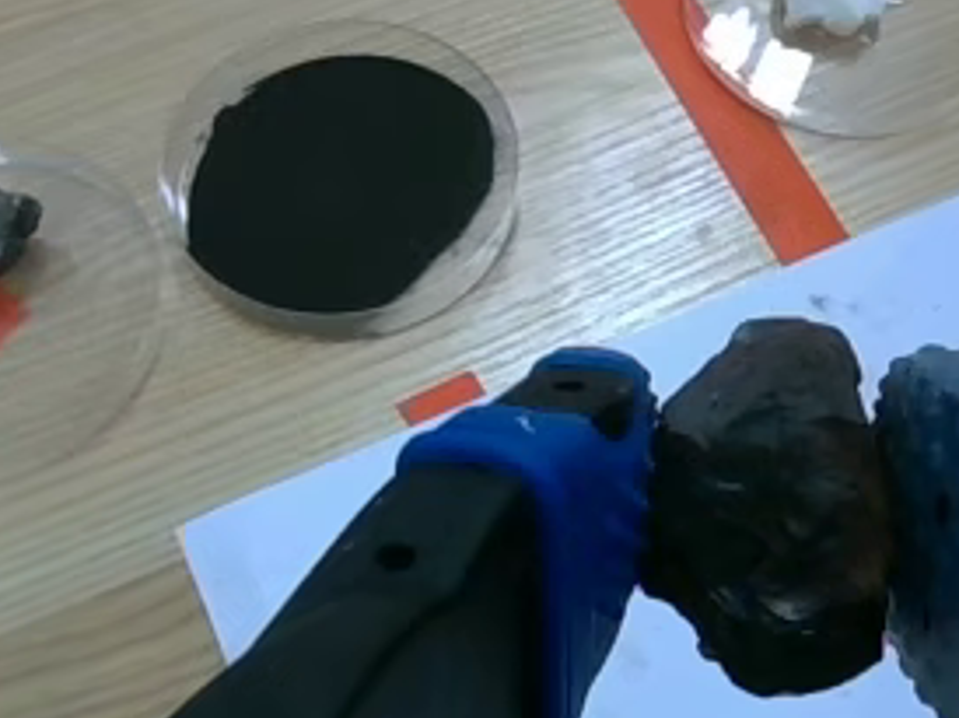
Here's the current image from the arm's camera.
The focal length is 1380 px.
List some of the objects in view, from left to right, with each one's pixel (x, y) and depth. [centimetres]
1. black powder: [334, 183]; 35.0 cm
2. clear petri dish: [348, 180]; 35.1 cm

